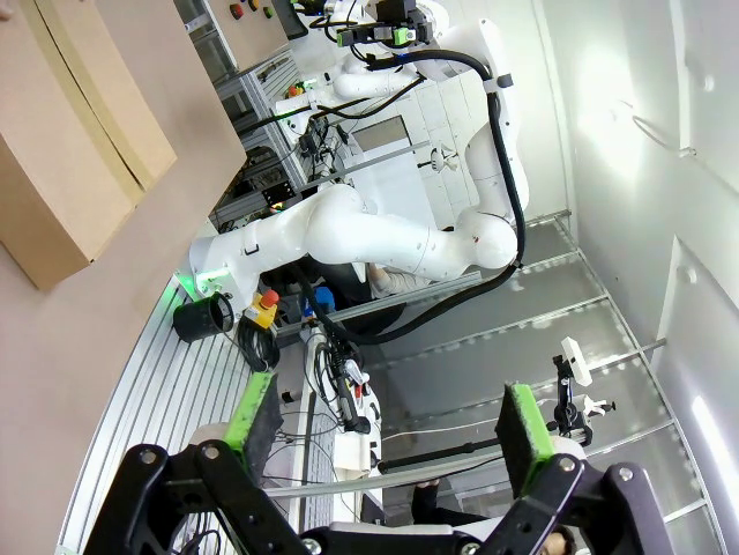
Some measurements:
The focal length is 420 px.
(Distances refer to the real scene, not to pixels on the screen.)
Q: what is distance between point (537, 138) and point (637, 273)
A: 1.57 m
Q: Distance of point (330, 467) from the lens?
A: 1.00 m
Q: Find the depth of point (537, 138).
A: 3.48 m
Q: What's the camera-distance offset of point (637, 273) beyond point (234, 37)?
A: 1.16 m
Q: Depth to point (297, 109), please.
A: 1.66 m
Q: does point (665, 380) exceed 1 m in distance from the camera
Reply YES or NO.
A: YES
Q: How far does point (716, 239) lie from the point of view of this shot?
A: 1.60 m
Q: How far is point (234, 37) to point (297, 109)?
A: 0.43 m
